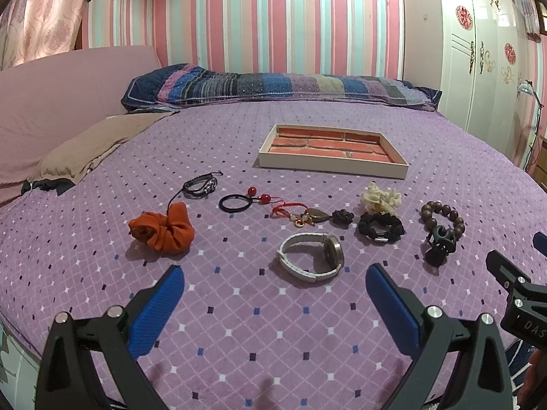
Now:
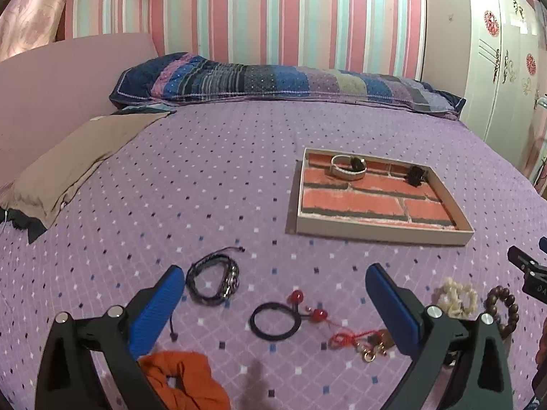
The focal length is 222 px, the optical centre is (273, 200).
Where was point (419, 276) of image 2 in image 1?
[351, 189]
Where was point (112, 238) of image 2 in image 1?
[132, 178]
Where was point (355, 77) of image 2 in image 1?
[334, 78]
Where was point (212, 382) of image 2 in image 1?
[186, 216]
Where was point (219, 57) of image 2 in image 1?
[216, 67]
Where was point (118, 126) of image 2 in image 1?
[131, 121]
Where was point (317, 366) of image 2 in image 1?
[260, 226]
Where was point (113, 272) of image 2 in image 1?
[132, 193]
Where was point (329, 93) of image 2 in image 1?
[310, 93]
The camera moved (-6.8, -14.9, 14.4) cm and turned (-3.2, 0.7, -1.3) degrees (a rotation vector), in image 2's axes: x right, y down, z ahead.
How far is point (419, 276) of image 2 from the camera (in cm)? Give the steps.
Match in image 1: (351, 189)
Lens distortion: too large to triangulate
Depth by eye: about 25.5 cm
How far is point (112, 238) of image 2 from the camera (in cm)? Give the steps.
Match in image 1: (132, 178)
Lens distortion: too large to triangulate
Depth by eye: about 29.9 cm
